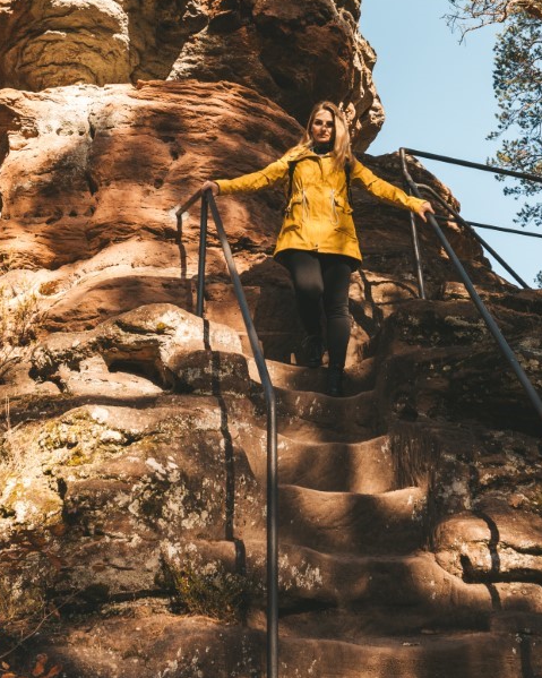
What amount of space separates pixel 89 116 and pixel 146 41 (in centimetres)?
102

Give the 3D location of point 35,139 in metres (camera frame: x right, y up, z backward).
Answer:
(-2.00, 1.69, -7.17)

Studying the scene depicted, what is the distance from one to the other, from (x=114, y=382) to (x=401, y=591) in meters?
2.20

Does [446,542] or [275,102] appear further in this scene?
[275,102]

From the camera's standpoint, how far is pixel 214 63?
7784mm

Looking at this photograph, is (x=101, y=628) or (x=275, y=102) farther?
(x=275, y=102)

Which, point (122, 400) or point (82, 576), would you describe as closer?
point (82, 576)

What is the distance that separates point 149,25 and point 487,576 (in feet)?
19.6

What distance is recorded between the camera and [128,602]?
3.52 m

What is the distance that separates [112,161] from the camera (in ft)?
22.7

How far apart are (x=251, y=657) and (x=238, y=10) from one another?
6316mm

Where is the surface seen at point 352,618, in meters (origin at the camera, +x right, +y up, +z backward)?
(0.34, -1.18, -3.64)

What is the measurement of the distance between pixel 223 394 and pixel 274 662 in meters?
2.14

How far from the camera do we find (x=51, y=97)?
7.42 meters

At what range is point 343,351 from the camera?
17.5ft

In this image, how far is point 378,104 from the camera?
1022 cm

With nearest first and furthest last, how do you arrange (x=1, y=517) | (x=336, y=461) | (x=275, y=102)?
(x=1, y=517) < (x=336, y=461) < (x=275, y=102)

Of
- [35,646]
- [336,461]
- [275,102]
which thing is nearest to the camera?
[35,646]

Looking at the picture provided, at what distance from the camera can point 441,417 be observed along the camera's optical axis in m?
4.67

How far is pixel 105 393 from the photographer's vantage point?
4911 mm

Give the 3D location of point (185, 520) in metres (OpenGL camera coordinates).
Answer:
(-0.39, -0.83, -3.93)

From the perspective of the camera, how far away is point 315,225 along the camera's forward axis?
218 inches

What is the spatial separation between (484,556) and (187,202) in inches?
143
